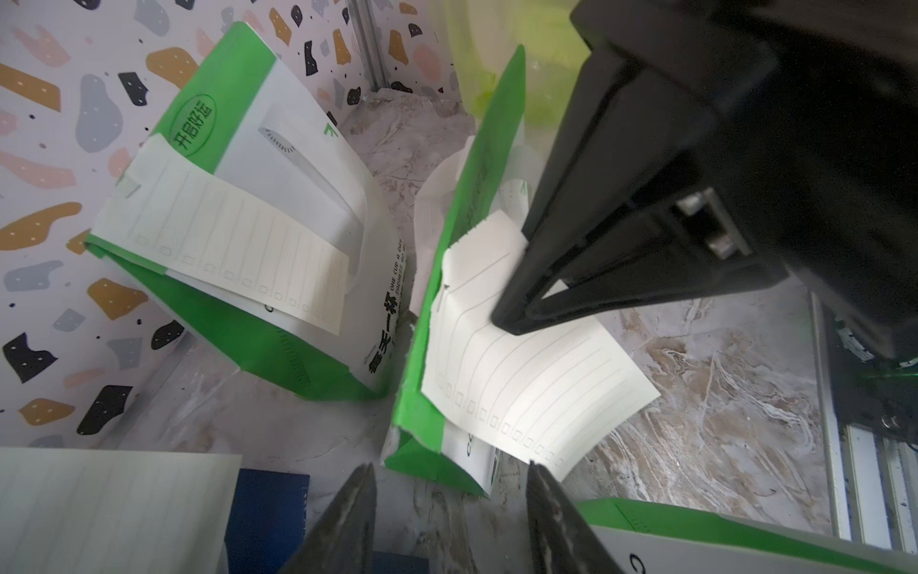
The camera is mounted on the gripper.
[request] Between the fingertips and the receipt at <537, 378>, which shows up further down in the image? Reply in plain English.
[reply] The fingertips are further down in the image.
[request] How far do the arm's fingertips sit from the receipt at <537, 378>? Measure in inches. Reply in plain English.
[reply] Around 2 inches, I'd say.
